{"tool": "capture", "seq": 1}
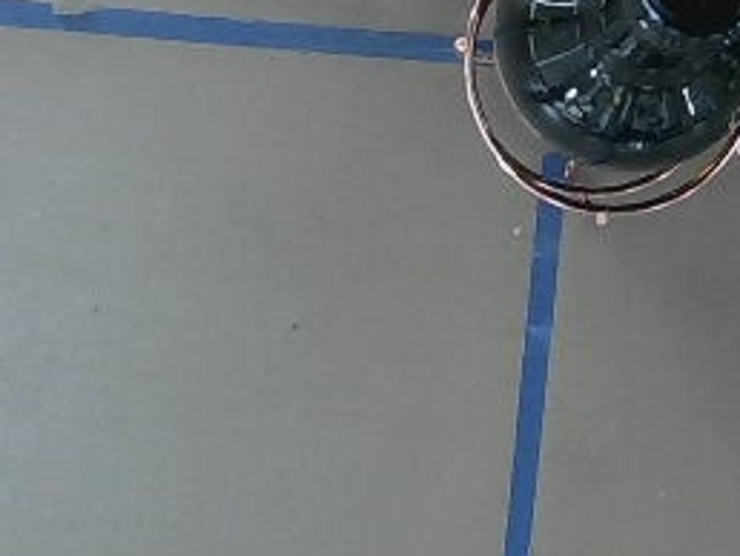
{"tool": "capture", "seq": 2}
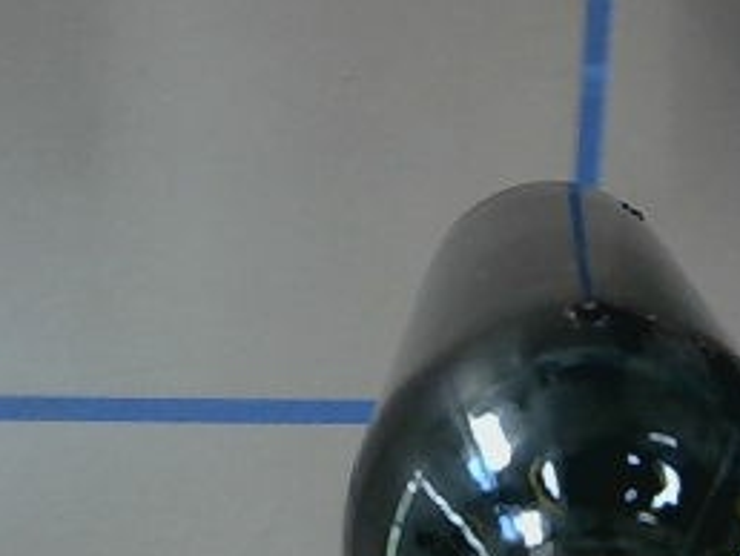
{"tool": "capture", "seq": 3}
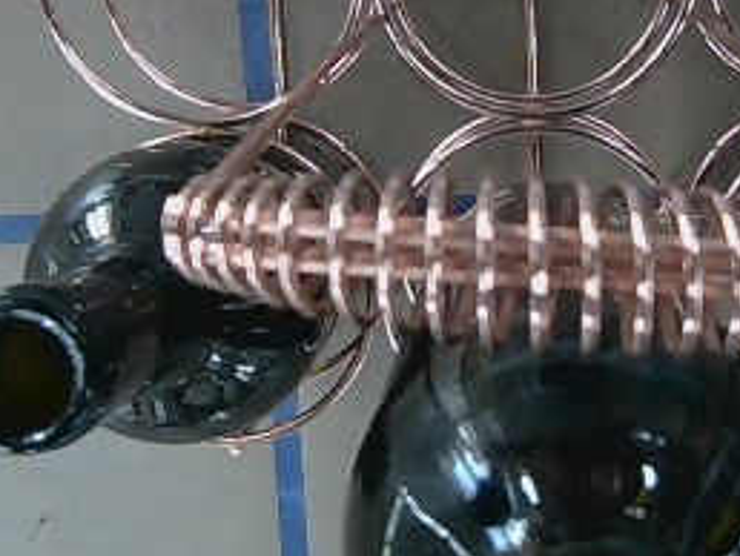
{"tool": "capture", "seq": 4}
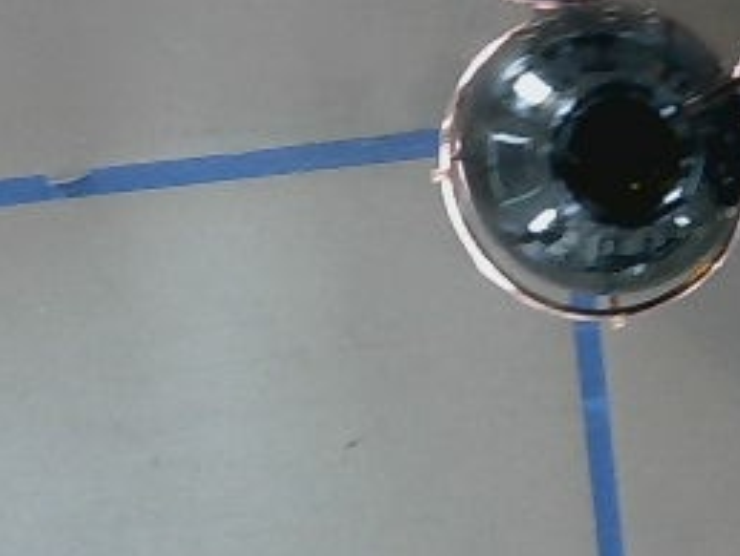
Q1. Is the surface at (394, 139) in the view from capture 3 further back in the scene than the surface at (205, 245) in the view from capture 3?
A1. yes

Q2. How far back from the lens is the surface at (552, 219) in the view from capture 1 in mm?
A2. 497

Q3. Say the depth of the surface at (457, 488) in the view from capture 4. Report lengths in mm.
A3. 503

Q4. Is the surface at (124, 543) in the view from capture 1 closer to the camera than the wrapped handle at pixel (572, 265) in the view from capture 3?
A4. no

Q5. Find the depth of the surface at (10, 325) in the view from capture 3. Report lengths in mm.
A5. 226

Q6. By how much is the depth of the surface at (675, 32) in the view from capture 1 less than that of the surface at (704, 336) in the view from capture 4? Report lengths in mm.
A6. 245

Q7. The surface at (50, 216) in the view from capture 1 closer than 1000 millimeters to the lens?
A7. yes

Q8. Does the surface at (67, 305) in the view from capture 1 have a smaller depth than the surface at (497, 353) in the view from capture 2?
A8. no

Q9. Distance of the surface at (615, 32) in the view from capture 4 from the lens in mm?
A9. 304

